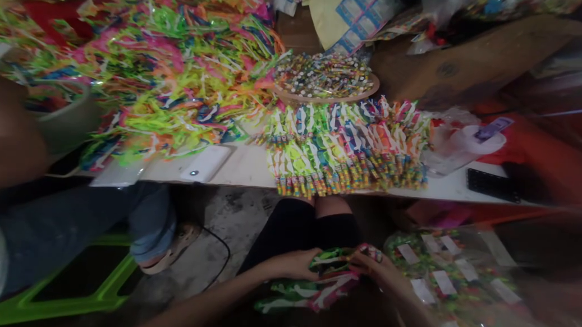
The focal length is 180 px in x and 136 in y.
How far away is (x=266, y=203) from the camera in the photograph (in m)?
1.05

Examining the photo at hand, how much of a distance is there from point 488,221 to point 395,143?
0.68 meters

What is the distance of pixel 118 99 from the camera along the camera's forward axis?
2.558 feet

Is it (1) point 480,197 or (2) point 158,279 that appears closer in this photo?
(1) point 480,197

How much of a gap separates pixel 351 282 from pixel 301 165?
13.70 inches

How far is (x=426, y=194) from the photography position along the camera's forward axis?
42.2 cm

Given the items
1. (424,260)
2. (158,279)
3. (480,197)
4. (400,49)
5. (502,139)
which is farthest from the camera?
(158,279)

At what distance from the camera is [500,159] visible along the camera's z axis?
1.533 feet

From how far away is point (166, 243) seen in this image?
79.1cm

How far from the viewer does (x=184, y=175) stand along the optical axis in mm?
483

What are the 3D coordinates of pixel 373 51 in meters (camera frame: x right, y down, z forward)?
(0.319, -0.578, 0.655)

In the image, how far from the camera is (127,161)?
541 millimetres

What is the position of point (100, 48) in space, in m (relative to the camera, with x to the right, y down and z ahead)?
(-0.738, -0.600, 0.771)

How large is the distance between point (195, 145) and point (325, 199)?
0.46m

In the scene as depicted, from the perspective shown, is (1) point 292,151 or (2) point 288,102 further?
(2) point 288,102

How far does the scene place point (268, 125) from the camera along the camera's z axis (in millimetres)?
596

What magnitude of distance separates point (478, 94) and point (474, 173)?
376 mm

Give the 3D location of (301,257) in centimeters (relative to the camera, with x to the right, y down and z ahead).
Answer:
(2.1, 23.6, 33.6)

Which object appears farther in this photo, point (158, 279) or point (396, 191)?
point (158, 279)

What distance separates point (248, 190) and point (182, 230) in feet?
1.24

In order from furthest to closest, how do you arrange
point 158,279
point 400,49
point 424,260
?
point 158,279 → point 424,260 → point 400,49

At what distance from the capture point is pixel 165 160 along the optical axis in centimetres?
55.4

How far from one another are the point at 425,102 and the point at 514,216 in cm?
71.9
